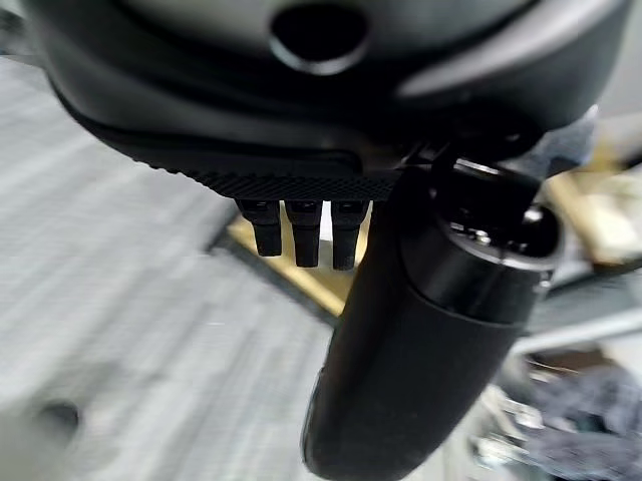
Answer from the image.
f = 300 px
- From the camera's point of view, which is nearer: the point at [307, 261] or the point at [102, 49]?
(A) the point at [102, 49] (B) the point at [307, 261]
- A
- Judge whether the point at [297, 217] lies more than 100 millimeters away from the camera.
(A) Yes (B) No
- A
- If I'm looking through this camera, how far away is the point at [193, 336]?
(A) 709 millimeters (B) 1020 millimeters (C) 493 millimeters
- A
